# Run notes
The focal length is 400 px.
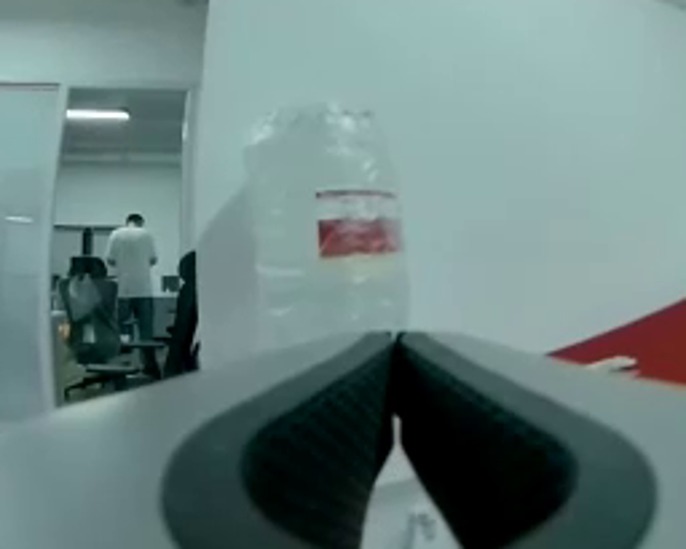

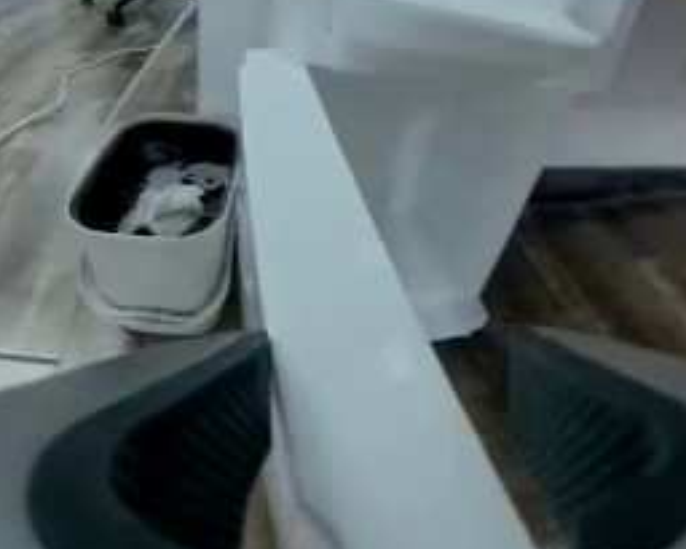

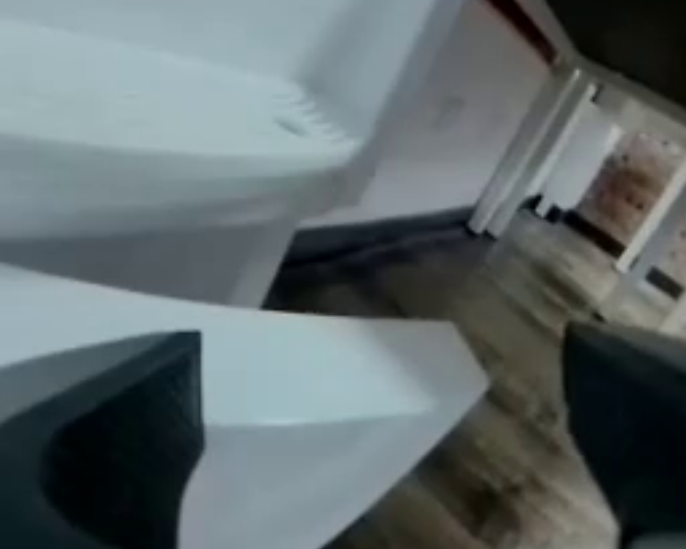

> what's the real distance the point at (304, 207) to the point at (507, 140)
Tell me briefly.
I'd say 1169 mm.
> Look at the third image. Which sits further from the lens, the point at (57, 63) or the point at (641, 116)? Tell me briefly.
The point at (641, 116), by depth.
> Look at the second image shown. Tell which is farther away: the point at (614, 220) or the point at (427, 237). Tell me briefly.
The point at (614, 220) lies farther out.
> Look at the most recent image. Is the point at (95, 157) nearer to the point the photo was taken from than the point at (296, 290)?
yep
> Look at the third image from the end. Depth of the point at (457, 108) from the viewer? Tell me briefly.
That's 964 mm.
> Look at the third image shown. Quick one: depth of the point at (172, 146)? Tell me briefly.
96 mm, roughly.
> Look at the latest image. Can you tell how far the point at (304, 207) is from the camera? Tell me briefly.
Roughly 200 mm from the viewpoint.
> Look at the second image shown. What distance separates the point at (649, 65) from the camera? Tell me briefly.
Looks like 611 mm.
